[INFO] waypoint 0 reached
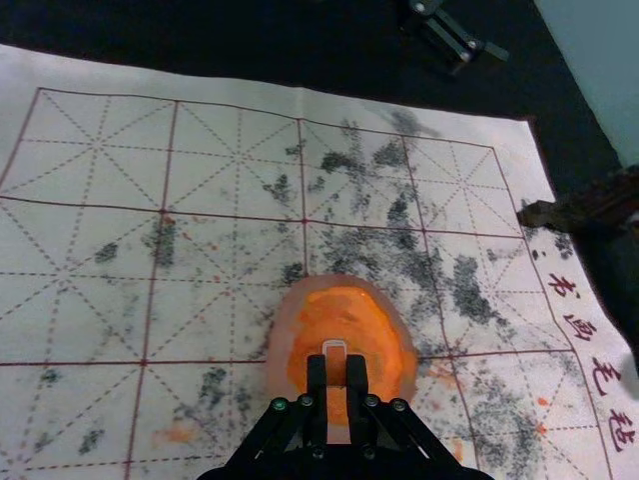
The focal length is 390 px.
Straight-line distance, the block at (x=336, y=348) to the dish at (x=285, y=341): 0.081m.
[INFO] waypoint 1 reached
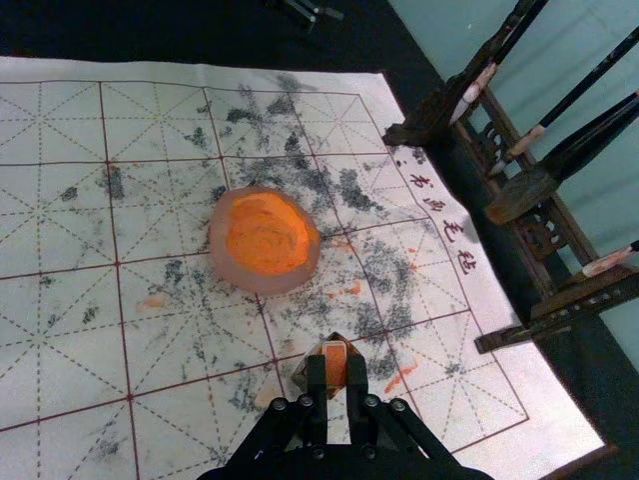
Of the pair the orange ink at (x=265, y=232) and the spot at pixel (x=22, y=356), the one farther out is the orange ink at (x=265, y=232).
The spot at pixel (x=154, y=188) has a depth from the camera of 0.337m.
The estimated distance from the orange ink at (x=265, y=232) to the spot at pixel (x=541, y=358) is 0.280m.
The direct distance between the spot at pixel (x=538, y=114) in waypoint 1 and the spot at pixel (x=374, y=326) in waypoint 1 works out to 0.334m.
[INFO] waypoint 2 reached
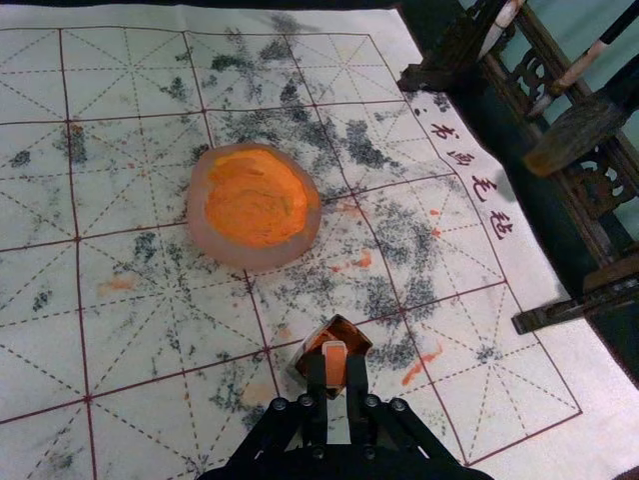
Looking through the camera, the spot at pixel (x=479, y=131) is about 0.387m away.
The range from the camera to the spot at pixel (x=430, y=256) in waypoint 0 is 0.304m.
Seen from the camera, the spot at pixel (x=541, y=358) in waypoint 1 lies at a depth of 0.362m.
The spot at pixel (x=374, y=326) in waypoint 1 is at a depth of 0.330m.
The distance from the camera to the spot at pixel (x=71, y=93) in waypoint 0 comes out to 0.291m.
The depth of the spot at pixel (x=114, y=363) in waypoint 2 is 0.218m.
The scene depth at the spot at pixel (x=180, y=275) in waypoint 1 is 0.305m.
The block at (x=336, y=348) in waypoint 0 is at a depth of 0.157m.
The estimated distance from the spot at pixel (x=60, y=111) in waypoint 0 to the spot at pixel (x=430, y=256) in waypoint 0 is 0.294m.
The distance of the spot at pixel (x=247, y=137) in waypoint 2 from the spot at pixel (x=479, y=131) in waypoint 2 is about 0.229m.
